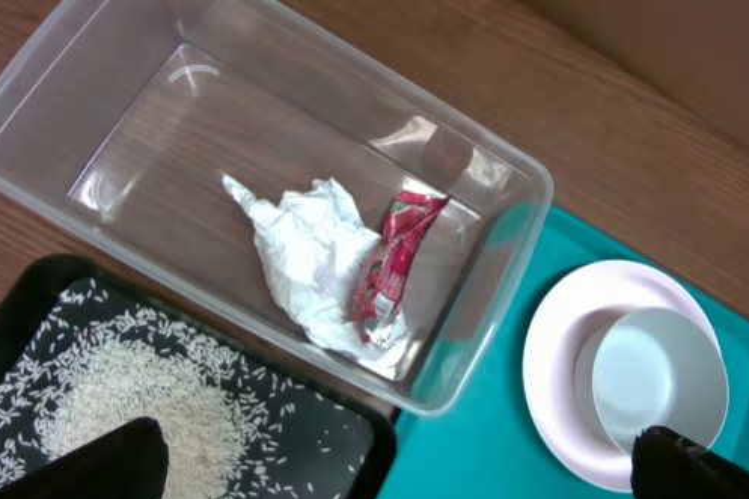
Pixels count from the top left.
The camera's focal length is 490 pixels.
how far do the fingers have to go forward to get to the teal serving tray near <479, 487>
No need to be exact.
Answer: 20 centimetres
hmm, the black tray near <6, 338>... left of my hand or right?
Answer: left
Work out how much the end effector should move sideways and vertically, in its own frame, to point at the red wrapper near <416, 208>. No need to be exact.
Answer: 1 centimetre to the right; 5 centimetres down
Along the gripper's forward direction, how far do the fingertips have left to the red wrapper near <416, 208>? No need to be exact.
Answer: 30 centimetres
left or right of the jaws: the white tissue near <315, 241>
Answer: left
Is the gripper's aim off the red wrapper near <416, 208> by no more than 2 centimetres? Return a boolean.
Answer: false
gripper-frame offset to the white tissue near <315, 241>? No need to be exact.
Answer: 6 centimetres to the left; 6 centimetres down; 25 centimetres forward
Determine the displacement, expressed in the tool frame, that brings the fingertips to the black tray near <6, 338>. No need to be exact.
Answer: 27 centimetres to the left; 11 centimetres down; 20 centimetres forward
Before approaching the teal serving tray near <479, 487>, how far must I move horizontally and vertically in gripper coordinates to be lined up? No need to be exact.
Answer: 6 centimetres to the right; 25 centimetres down
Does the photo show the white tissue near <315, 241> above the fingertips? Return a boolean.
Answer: true
